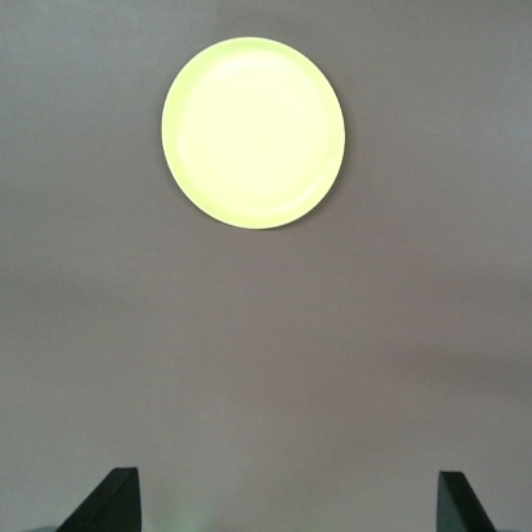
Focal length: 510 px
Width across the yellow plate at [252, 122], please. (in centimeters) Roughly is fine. roughly 19 cm
